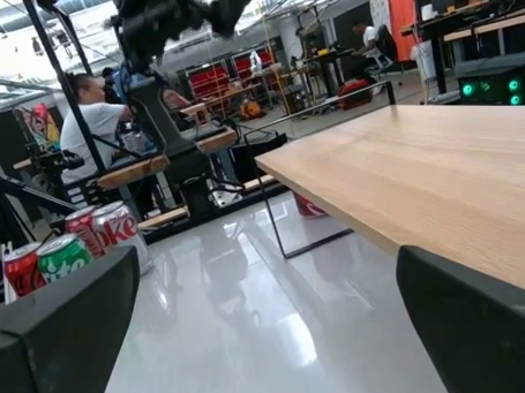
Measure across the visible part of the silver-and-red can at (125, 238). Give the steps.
Actual span ≈ 6.0 cm
Edge pixels: (105, 248), (140, 232)
Span in the image = sqrt((140 - 105)^2 + (248 - 232)^2) = 38 px
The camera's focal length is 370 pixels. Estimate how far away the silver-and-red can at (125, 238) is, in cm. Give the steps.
Distance = focal length * actual span / span in the image = 370 * 6.0 / 38 = 58.4 cm
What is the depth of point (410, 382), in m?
0.284
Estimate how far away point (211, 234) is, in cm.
71.0
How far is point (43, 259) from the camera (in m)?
0.488
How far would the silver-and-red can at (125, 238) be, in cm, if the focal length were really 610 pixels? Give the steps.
Distance = focal length * actual span / span in the image = 610 * 6.0 / 38 = 96.3 cm
